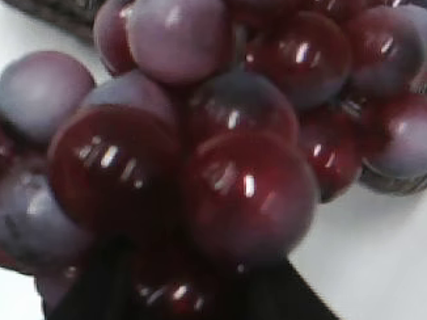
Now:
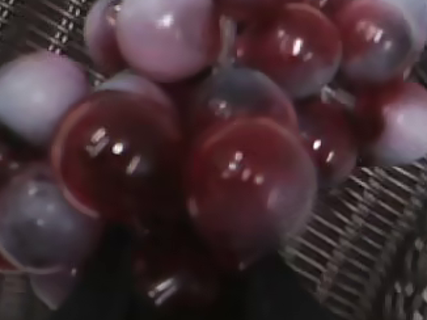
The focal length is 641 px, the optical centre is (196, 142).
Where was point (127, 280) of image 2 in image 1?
on the gripper
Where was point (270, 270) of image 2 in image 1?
on the gripper
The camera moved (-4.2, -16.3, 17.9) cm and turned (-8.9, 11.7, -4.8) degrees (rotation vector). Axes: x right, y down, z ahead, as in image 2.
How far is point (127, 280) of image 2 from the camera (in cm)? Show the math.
In image 1: it moves with the camera, so can't triangulate
Depth ≈ 9.6 cm
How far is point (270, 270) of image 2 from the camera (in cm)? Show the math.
In image 1: it moves with the camera, so can't triangulate
Depth ≈ 9.8 cm
